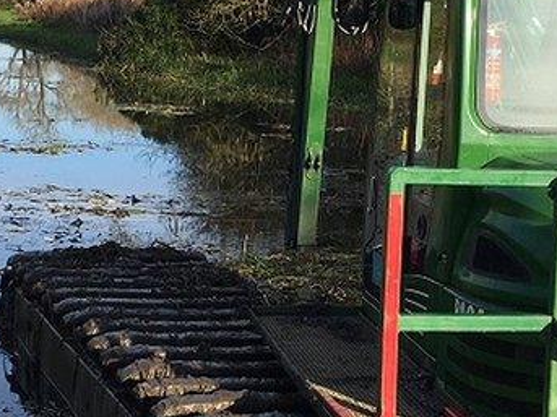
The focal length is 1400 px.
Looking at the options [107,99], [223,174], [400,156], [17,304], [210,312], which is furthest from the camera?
[107,99]

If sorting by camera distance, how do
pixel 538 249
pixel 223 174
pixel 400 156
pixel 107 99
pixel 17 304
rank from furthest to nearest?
pixel 107 99, pixel 223 174, pixel 17 304, pixel 400 156, pixel 538 249

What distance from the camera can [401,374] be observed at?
5.69 metres

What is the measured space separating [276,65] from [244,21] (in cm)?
152

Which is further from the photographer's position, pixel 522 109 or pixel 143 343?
pixel 143 343

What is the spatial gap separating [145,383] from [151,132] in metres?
17.4

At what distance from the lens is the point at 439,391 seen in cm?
545

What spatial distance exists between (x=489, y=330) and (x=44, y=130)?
19.3 m

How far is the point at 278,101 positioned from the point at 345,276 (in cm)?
1628

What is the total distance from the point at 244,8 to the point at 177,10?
374cm

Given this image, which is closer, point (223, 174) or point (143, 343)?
point (143, 343)

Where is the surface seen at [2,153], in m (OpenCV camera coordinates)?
(-3.92, -0.79, 19.77)

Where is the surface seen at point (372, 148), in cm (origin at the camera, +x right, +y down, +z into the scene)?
(44, -28, 667)

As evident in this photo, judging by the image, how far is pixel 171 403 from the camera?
5.81 m

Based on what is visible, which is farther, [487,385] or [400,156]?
[400,156]

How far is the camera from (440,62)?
5.57 m

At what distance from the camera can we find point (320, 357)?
19.7ft

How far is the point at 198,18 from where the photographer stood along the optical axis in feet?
106

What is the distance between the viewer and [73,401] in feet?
24.5

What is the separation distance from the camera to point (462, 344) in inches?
209

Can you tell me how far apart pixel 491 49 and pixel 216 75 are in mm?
25855

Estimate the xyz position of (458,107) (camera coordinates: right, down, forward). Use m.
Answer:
(0.68, -0.38, 5.40)

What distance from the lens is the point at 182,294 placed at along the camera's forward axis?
8147 mm
